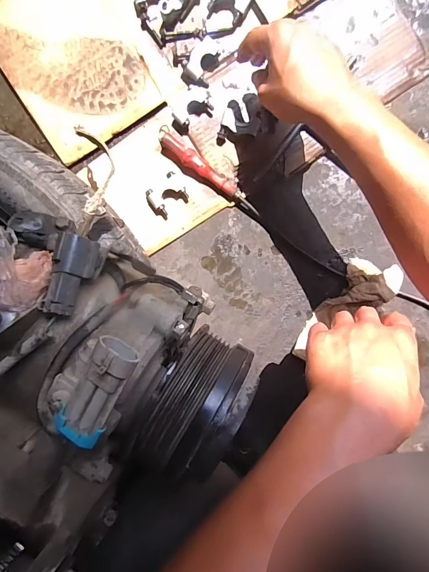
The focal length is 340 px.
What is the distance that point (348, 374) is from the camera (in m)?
0.25

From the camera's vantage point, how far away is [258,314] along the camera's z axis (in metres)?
0.47

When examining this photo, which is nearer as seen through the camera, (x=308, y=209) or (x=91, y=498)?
(x=91, y=498)

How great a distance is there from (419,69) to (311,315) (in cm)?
34.8

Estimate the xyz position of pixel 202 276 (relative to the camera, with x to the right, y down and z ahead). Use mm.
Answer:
(-16, -14, 463)

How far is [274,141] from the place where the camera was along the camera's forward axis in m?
0.44

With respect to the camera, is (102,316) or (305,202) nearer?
(102,316)

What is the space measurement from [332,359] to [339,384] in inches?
0.92

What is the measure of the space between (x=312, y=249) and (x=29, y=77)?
43.0 cm

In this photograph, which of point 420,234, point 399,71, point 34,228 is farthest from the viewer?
point 399,71

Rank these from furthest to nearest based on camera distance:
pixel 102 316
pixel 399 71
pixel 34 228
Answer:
pixel 399 71, pixel 34 228, pixel 102 316

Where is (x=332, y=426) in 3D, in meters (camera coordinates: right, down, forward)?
(0.078, 0.093, 0.223)

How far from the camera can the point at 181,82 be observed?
1.440ft

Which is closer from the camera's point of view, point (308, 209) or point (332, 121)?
point (332, 121)

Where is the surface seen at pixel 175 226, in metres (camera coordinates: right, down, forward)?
(-0.052, -0.081, 0.458)

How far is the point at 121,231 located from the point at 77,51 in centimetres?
26.1

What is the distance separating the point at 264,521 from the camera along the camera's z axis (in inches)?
7.83

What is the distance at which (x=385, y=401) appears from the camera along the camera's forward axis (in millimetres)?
229

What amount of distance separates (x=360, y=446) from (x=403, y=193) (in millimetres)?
198

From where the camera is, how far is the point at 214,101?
17.33 inches

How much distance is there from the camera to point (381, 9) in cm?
43.2

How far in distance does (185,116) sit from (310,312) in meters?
0.30

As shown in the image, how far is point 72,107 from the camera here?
439mm
